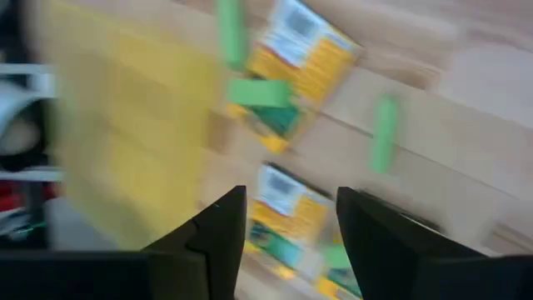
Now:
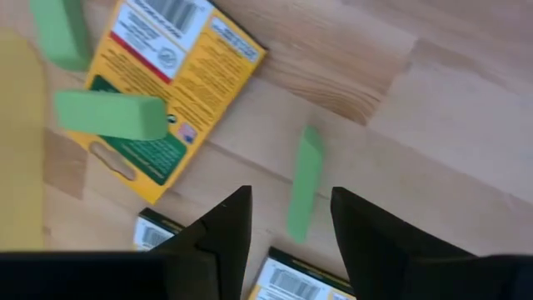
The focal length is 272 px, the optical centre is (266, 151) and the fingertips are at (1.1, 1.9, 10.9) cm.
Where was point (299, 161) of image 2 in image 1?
[381, 120]
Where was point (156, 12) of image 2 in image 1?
[292, 29]
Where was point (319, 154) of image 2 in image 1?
[395, 113]
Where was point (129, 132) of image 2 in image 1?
[272, 102]
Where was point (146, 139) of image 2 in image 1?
[281, 107]
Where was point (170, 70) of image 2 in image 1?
[299, 64]
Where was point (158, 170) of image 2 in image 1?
[286, 130]
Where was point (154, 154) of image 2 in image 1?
[284, 119]
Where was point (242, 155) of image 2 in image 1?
[342, 119]
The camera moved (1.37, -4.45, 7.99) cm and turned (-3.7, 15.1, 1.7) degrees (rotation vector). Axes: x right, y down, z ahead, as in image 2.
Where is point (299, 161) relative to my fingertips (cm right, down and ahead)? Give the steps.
Same point in image 1: (381, 120)
Lens distortion: small
With the camera's turn undone = (381, 120) rotated by (3.7, -15.1, -1.7) degrees = (303, 103)
Disparity in y = 103 - 161 = -58 px
Pixels from centre = 103 - 151 = -48 px
Depth = (focal length * move down - pixels from centre * move ahead) / disparity = (272 * (-4.45) - (-48) * 7.99) / (-58) = (-1210.4 - (-383.52)) / (-58) = -826.88 / (-58) = 14.3 cm
Right of the camera = (x - centre x) * depth / focal length = (299 - 266) * 14.3 / 272 = 1.7 cm
Down from the camera = (y - centre y) * depth / focal length = (161 - 151) * 14.3 / 272 = 0.5 cm
Offset = (right, down, depth) - fingertips = (1.7, 0.5, 14.3) - (1.1, 1.9, 10.9) = (0.6, -1.4, 3.4) cm
Between the fingers? no
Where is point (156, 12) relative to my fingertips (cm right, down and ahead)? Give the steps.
Same point in image 1: (292, 29)
Lens distortion: small
With the camera's turn undone = (292, 29) rotated by (3.7, -15.1, -1.7) degrees = (215, 6)
Disparity in x = 215 - 156 = 59 px
Pixels from centre = 215 - 266 = -51 px
Depth = (focal length * move right - pixels from centre * move ahead) / disparity = (272 * 1.37 - (-51) * 7.99) / 59 = (372.64 - (-407.49)) / 59 = 780.13 / 59 = 13.2 cm
Right of the camera = (x - centre x) * depth / focal length = (156 - 266) * 13.2 / 272 = -5.3 cm
Down from the camera = (y - centre y) * depth / focal length = (12 - 151) * 13.2 / 272 = -6.7 cm
Offset = (right, down, depth) - fingertips = (-5.3, -6.7, 13.2) - (1.1, 1.9, 10.9) = (-6.4, -8.6, 2.3) cm
Between the fingers? no
